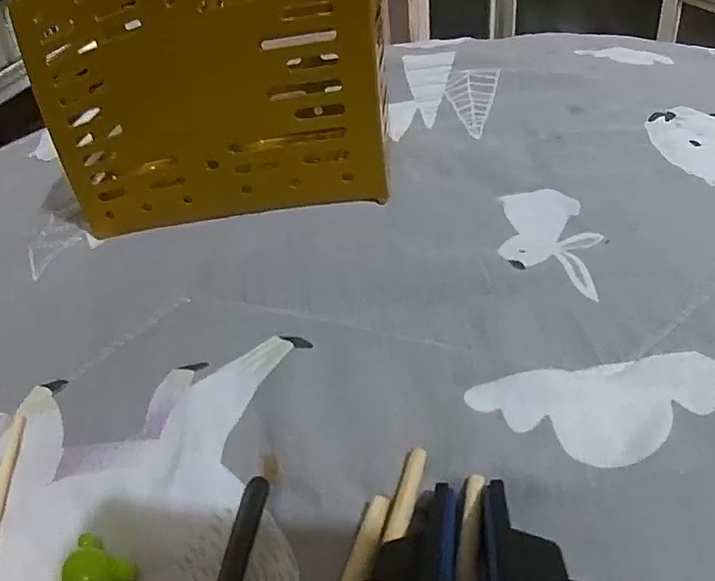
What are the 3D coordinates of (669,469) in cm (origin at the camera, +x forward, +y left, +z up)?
(11.2, -8.2, -4.7)

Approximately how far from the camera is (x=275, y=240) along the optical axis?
8.18 inches

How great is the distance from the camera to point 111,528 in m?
0.126

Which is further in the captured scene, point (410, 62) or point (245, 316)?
point (410, 62)

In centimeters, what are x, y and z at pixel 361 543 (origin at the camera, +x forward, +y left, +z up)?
(11.2, 0.1, -6.0)

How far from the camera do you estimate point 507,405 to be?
0.136 m

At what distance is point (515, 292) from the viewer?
0.546 ft

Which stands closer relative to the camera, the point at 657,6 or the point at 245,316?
the point at 245,316

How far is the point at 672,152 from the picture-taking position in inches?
8.79

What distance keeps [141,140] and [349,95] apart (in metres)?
0.092

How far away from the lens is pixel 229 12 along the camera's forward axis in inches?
6.60

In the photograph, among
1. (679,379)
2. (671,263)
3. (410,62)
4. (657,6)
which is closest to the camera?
(679,379)

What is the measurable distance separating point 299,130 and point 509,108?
5.15 inches

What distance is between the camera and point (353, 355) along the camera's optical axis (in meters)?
0.157

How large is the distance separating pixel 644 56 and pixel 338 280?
31.8 cm

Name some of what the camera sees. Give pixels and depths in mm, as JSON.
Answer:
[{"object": "black chopstick", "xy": [238, 549], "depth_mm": 116}]

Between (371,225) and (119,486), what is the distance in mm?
133

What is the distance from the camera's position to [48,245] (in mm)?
244
